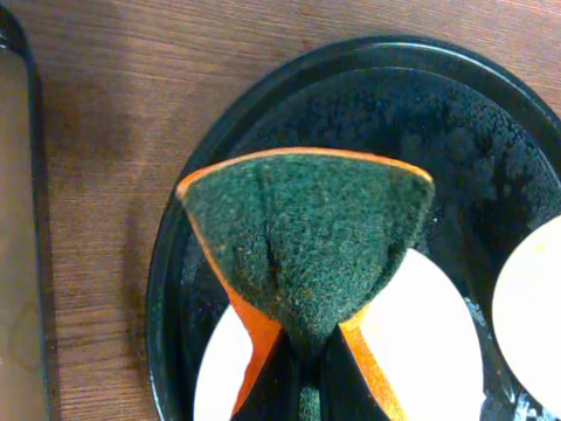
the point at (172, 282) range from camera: 0.212 metres
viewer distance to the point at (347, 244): 0.084 metres
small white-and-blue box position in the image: Not in the image
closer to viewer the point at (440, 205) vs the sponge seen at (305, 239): The sponge seen at (305, 239)
